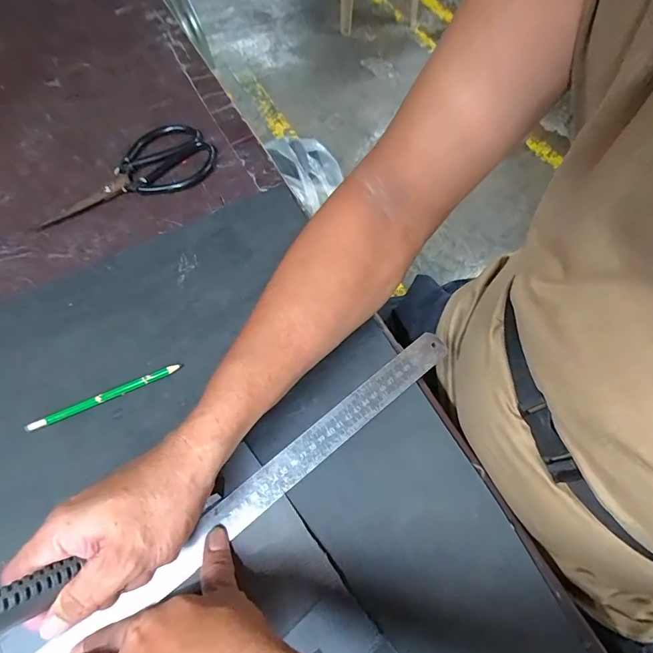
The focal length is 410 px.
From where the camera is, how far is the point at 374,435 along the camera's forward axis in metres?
0.345

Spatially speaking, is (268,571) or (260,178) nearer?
(268,571)

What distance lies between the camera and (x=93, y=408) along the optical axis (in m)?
0.365

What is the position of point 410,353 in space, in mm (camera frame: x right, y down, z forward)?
(77, 25, 373)

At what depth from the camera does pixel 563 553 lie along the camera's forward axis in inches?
12.45

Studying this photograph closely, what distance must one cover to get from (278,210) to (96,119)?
1.006 ft

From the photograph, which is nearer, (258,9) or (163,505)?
(163,505)

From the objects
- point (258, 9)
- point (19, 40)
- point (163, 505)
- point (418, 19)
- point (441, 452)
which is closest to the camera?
point (163, 505)

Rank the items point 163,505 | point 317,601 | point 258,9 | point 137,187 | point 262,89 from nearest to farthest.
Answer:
1. point 163,505
2. point 317,601
3. point 137,187
4. point 262,89
5. point 258,9

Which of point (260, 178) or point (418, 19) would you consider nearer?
point (260, 178)

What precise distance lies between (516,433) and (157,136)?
1.720 ft

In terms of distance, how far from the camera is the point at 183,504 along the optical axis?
0.260 m

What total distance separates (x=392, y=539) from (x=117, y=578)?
19.1cm

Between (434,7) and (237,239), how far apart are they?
2.275 m

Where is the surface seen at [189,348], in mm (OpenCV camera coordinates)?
(-132, 22, 393)

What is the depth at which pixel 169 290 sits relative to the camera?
421 millimetres

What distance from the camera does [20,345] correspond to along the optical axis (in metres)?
0.399

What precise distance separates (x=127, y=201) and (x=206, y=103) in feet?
0.601

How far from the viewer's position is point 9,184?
0.506 meters

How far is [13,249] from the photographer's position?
1.520 feet

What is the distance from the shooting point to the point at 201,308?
0.409 m

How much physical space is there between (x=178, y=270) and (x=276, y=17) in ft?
7.686

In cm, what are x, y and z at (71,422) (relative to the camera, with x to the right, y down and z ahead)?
(-22.6, 8.5, 36.1)
